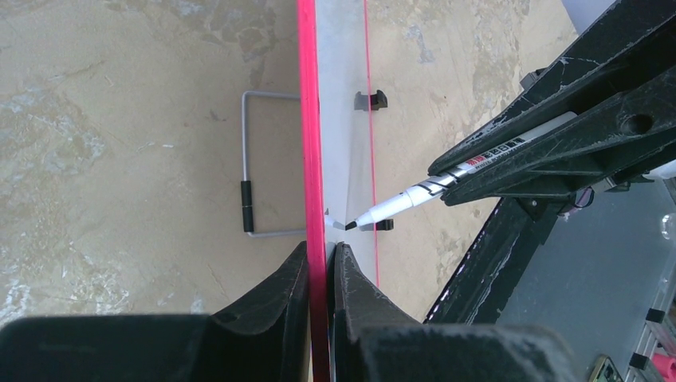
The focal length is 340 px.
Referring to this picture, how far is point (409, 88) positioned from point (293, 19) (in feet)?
0.57

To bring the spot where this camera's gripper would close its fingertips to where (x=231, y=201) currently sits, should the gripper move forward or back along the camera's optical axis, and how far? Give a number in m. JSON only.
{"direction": "forward", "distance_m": 0.202}

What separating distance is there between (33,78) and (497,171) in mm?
358

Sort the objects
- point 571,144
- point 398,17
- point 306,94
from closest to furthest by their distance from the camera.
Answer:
1. point 306,94
2. point 571,144
3. point 398,17

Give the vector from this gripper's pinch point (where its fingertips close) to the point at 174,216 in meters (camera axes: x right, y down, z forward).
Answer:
(-0.153, -0.003, 0.177)

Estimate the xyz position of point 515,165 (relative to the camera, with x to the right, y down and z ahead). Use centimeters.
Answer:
(7.7, -1.3, 15.2)

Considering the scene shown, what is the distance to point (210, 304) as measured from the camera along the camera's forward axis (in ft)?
1.11

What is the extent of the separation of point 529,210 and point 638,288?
415 mm

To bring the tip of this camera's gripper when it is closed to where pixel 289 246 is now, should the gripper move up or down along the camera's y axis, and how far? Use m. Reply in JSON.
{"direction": "down", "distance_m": 0.034}

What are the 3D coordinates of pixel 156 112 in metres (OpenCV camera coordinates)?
(-0.176, -0.077, 0.320)

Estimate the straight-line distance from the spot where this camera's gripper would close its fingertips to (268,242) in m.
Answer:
0.23

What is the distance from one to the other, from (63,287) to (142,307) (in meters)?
0.06

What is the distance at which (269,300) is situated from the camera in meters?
0.09

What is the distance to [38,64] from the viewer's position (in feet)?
0.92

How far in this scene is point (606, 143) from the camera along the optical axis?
132 mm

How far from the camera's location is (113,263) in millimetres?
301

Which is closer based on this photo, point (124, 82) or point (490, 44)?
point (124, 82)

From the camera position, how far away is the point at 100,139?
0.30m

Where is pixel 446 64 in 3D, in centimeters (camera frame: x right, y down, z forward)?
(14.9, -18.9, 49.6)

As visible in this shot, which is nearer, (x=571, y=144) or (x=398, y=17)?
(x=571, y=144)

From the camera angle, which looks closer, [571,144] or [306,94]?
[306,94]

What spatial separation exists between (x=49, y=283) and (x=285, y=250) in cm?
20.5

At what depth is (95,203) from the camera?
29.6 centimetres

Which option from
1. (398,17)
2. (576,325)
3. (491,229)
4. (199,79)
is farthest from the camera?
(576,325)

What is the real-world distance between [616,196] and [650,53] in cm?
72.5

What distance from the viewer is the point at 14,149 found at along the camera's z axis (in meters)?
0.27

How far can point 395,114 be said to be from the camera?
0.45m
